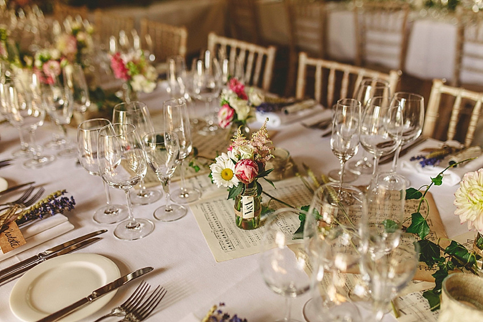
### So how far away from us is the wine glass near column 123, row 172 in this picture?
Maybe 113.0 centimetres.

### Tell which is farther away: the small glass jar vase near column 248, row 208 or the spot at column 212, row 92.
The spot at column 212, row 92 is the more distant one.

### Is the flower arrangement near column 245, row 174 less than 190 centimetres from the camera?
Yes.

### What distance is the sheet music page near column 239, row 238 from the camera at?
Estimated at 113.8 centimetres.

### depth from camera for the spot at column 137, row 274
Around 104.9 centimetres.

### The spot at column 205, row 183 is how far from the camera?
That's 133.1 centimetres.

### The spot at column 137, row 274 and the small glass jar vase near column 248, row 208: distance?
approx 22.7 centimetres

